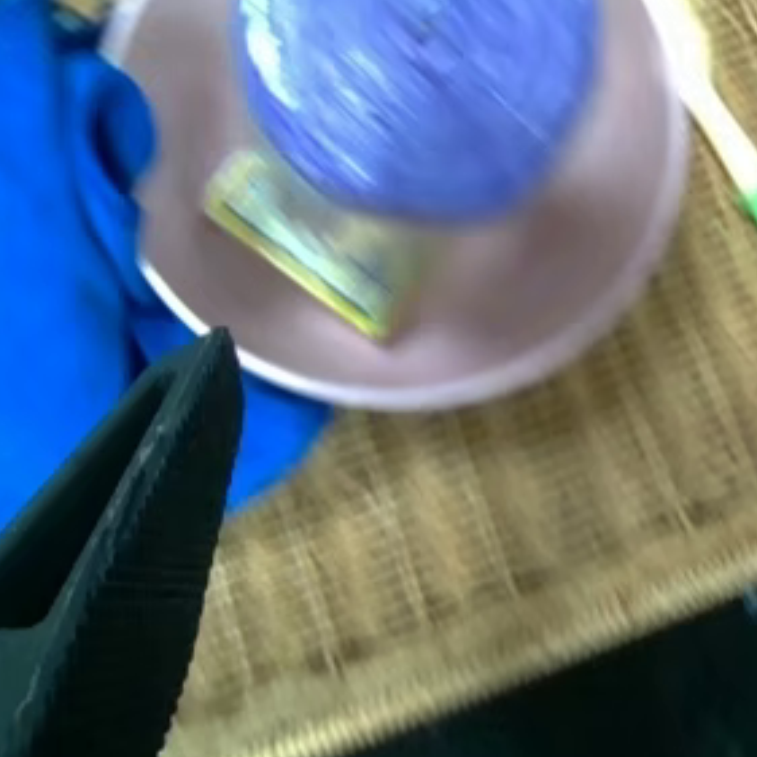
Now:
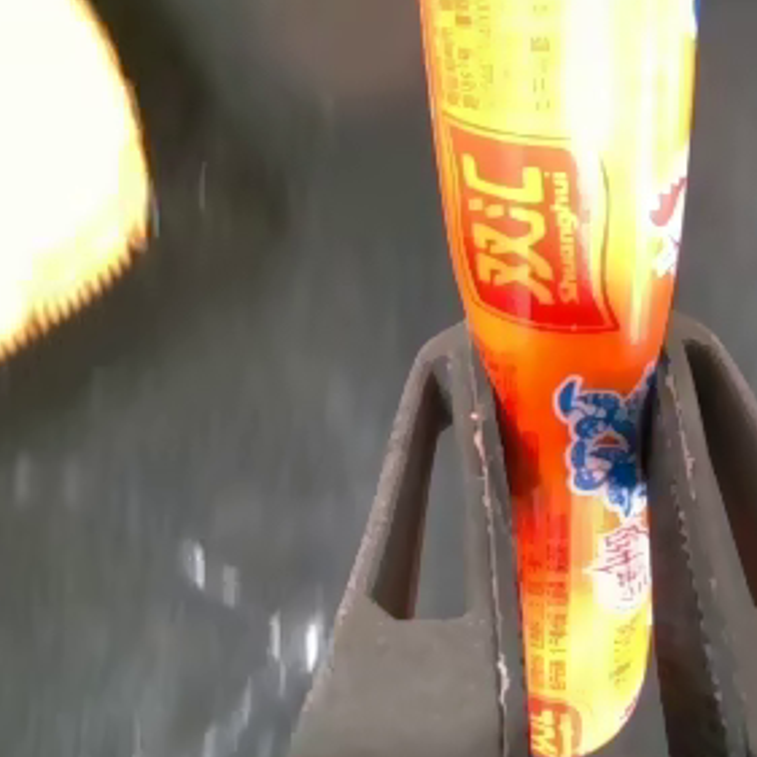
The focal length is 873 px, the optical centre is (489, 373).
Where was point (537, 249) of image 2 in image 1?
out of view
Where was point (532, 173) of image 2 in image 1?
out of view
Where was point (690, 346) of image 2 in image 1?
on the gripper
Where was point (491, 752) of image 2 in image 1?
on the gripper
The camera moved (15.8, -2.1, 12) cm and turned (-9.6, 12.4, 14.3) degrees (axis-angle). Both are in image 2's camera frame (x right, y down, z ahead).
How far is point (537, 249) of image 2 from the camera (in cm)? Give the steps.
Match in image 1: out of view, so can't triangulate
Depth by eye: about 9.5 cm
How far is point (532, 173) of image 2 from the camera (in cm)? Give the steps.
Match in image 1: out of view, so can't triangulate
Depth by eye: about 9.0 cm
